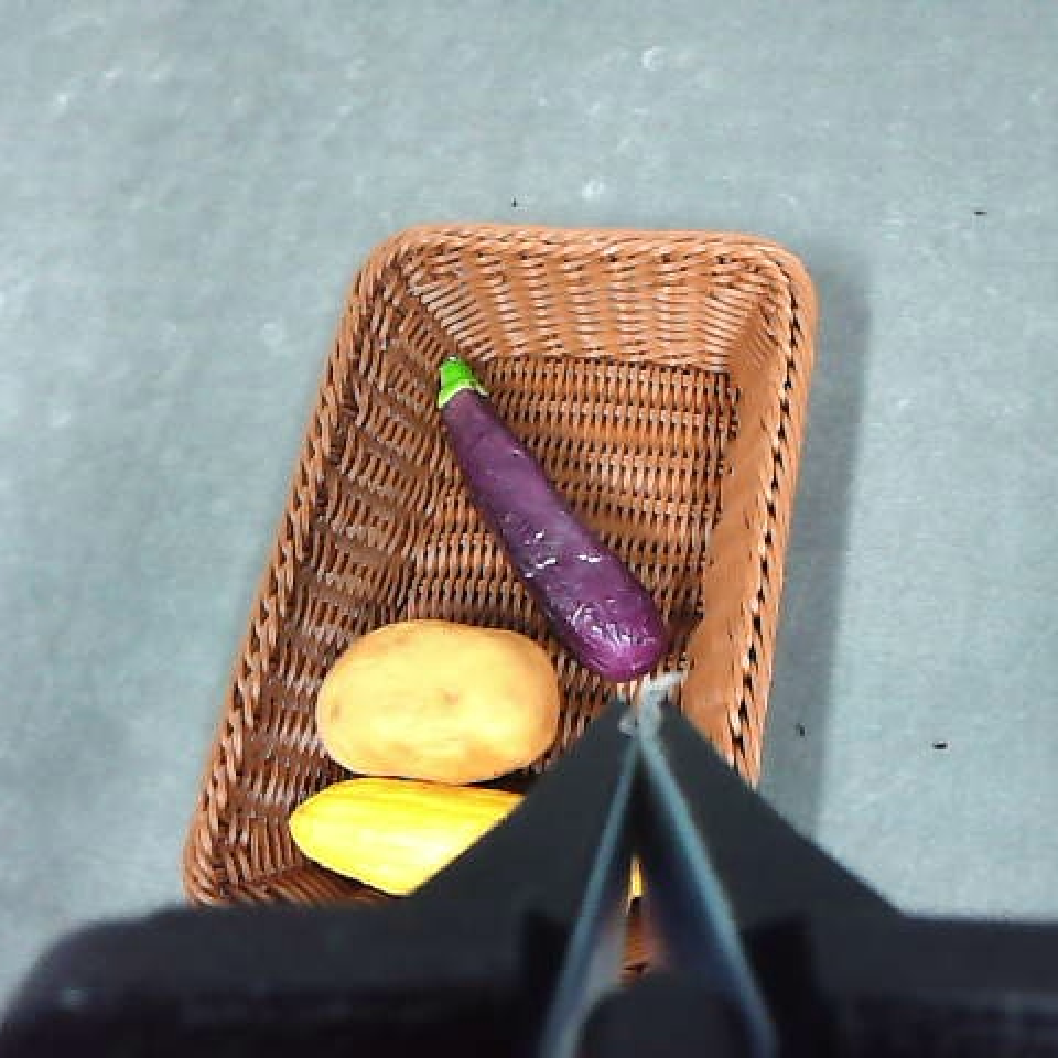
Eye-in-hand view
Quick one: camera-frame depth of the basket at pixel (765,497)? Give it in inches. The camera is 14.1 inches from the basket at pixel (765,497).
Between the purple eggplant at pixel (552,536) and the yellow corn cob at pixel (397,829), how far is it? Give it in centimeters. Looks like 11.8 centimeters.
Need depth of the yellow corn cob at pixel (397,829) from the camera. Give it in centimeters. 34.9 centimeters from the camera.
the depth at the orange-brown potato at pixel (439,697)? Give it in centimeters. About 34.4 centimeters from the camera.
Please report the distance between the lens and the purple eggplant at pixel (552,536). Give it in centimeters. It's about 37.9 centimeters away.
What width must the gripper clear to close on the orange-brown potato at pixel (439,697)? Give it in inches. The orange-brown potato at pixel (439,697): about 2.2 inches.
